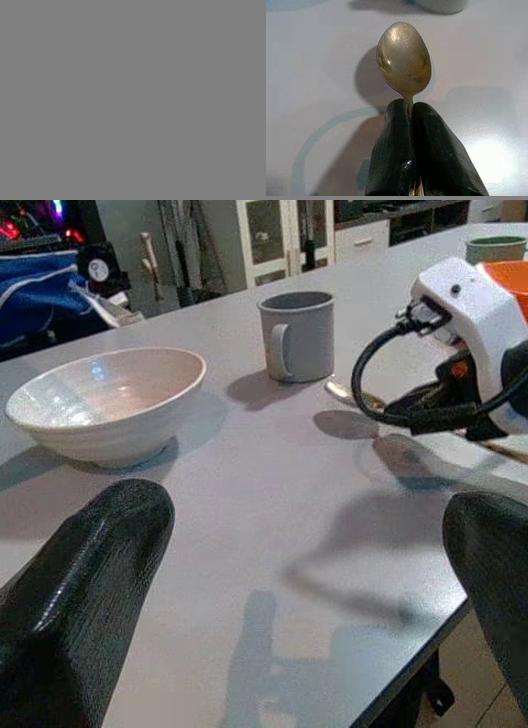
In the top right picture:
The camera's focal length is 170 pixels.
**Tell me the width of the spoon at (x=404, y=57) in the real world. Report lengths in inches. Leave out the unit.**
1.5

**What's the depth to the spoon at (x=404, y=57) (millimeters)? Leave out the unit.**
120

